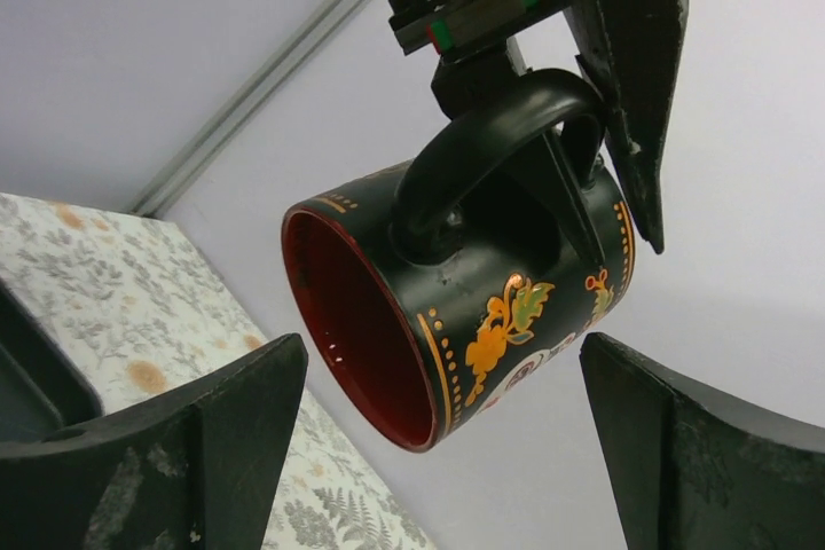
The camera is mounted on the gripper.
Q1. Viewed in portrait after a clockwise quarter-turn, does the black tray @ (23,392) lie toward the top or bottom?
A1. Top

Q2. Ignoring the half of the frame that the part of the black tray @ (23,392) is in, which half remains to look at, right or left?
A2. Right

